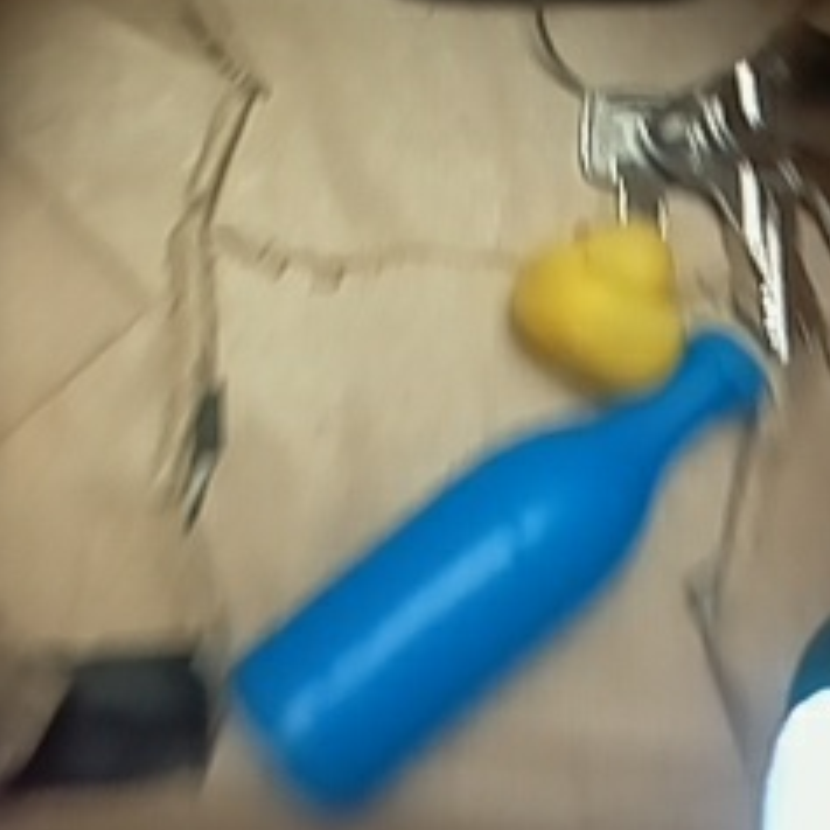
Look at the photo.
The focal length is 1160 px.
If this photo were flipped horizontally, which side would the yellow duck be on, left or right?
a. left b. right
a
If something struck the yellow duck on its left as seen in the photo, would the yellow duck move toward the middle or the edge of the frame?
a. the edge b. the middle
a
